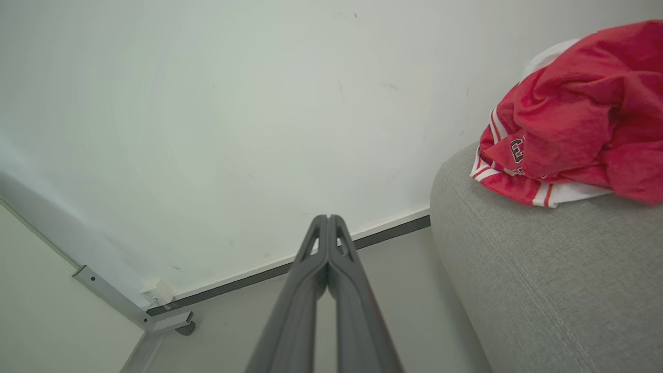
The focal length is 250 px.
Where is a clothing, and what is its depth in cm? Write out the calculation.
Position in the image: (572, 141)
Edge pixels: (566, 41), (566, 201)
Apparent size = 201 - 41 = 160 px
Real size: about 13.6 cm
Distance = focal length * real size / apparent size = 250 * 13.6 / 160 = 21.2 cm
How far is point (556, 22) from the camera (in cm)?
48.6
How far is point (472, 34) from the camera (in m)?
0.51
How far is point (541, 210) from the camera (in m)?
0.24
